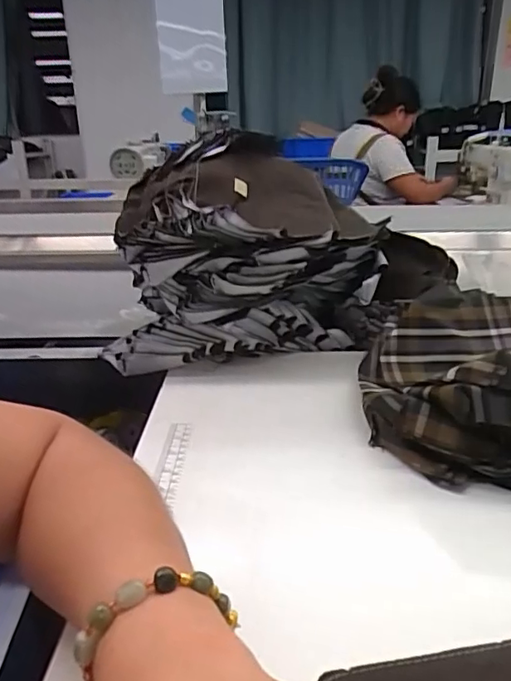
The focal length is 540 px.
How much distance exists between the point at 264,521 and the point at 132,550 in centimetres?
16.7

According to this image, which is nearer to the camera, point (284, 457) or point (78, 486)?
point (78, 486)

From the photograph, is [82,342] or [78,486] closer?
[78,486]

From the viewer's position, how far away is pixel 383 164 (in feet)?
7.16

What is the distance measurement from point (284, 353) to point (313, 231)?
0.16 m

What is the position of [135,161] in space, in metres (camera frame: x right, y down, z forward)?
(-0.360, -0.537, 1.616)

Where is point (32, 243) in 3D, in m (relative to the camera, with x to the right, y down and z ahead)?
(-0.413, -0.181, 0.997)

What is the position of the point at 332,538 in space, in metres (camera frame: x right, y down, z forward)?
(0.057, 0.148, 0.401)

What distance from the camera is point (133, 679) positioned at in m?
0.20

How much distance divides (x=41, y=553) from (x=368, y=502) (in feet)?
0.78

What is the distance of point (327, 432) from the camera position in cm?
49.0

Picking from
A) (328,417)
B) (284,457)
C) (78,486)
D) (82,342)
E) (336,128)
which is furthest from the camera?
(336,128)

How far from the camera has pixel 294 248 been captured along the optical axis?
54.6 centimetres

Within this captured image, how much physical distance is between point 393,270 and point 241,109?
2.20 metres

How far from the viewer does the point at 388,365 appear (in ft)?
1.75

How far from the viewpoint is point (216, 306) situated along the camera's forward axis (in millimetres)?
569

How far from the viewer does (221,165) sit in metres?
0.66

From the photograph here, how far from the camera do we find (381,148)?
6.828 feet

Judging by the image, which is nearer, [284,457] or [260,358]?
[284,457]

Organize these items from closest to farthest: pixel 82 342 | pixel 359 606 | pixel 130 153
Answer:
pixel 359 606
pixel 82 342
pixel 130 153

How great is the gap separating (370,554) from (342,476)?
64mm

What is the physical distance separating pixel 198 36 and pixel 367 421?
149.0cm

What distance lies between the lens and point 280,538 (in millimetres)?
407
